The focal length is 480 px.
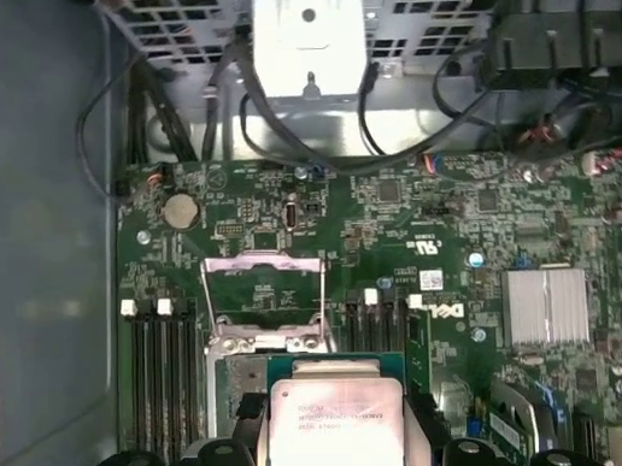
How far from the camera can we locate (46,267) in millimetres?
213

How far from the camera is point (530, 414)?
0.210 meters

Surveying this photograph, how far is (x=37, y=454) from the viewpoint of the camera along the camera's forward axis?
20.3cm

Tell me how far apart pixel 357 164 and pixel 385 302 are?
80mm

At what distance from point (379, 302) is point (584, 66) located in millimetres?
153

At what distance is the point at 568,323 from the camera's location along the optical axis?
26.5cm

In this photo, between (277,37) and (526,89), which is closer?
(277,37)

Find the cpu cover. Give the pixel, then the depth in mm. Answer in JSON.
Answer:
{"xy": [263, 285], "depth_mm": 280}

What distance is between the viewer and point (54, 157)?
222 mm

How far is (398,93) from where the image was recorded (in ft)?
0.982

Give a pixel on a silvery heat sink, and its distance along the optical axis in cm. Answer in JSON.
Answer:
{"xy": [545, 306], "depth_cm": 26.8}

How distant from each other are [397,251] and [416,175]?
0.152ft

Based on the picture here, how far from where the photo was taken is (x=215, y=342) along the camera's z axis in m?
0.276

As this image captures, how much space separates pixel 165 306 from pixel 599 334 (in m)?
0.248

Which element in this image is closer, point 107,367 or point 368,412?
point 368,412

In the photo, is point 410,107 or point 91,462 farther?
point 410,107

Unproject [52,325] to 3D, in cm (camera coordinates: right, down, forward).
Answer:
(-11.8, 4.2, 21.7)

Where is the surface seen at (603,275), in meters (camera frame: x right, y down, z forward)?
(0.171, 0.025, 0.278)

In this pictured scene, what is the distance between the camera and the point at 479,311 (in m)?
0.278
